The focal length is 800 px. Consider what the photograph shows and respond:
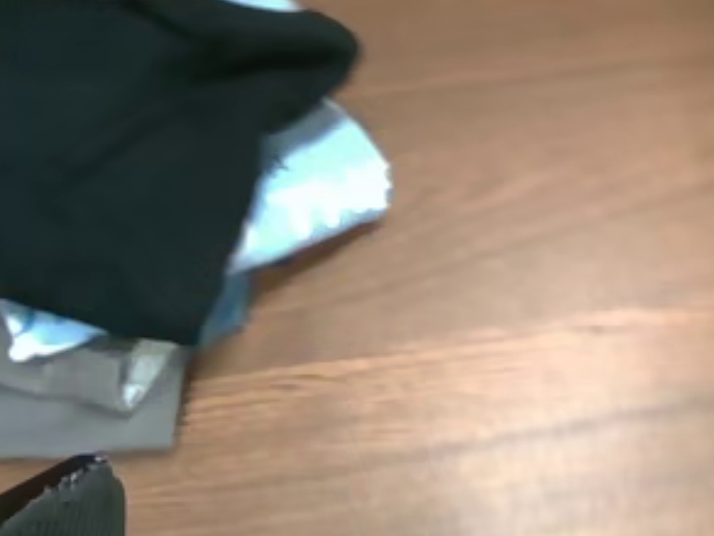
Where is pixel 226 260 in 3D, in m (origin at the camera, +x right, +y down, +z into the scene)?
(-0.070, -0.005, 0.466)

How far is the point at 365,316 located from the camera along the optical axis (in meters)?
0.583

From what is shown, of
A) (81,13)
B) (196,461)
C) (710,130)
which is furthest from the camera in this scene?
(710,130)

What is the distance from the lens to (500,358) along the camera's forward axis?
0.562 m

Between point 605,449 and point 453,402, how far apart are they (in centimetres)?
10.9

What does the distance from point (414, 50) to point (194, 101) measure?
24.5cm

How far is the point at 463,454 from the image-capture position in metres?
0.542

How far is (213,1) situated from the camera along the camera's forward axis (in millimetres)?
497

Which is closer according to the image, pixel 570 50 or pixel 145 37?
pixel 145 37

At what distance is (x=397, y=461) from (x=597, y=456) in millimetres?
136

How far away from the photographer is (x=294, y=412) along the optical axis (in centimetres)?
56.5

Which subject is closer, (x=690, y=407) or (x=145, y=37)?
(x=145, y=37)

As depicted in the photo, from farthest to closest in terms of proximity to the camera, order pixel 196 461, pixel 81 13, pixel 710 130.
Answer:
pixel 710 130
pixel 196 461
pixel 81 13

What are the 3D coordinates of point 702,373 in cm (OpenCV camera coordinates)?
(24.7, 7.7, 54.1)

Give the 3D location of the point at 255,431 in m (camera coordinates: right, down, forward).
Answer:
(-0.065, 0.109, 0.564)

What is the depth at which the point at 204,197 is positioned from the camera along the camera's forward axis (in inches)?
18.46

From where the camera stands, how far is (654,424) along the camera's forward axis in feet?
1.749

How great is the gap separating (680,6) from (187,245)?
0.475m

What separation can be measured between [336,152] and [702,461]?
32.8cm

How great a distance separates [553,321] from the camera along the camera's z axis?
56.7 centimetres

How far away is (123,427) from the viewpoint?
52.9 centimetres

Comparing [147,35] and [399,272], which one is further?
[399,272]

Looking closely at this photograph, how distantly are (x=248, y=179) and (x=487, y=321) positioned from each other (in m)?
0.205
